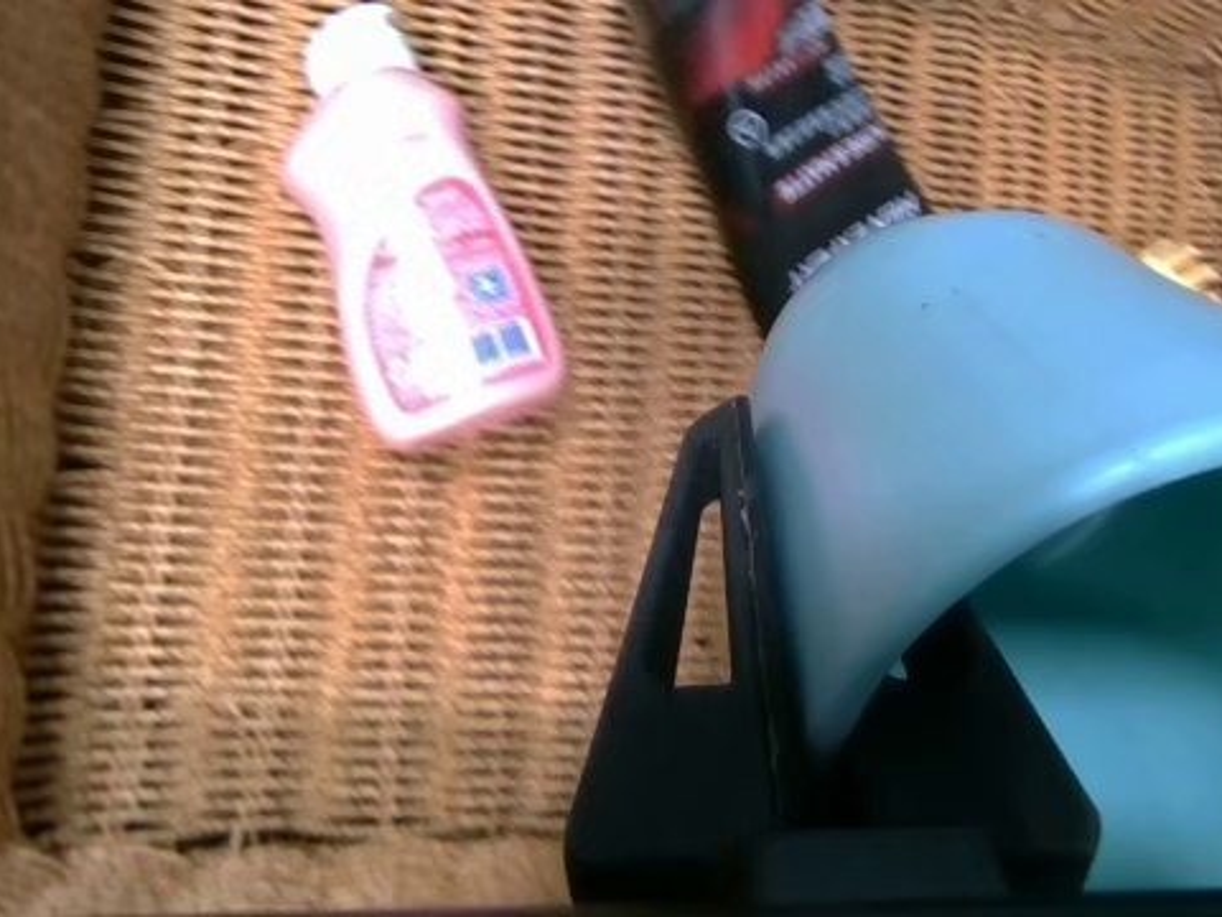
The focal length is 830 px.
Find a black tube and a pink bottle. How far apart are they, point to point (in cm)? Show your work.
Black tube: pixel (782, 115), depth ~ 23.9 cm
Pink bottle: pixel (418, 225), depth ~ 21.1 cm
Difference across the image ~ 10.4 cm
Depth difference = 23.9 - 21.1 = 2.8 cm
Total distance = sqrt(difference across the image**2 + depth difference**2) = sqrt(10.4**2 + 2.8**2) = 10.8 cm
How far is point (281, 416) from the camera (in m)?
0.230
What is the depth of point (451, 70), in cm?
24.9
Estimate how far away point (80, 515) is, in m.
0.214
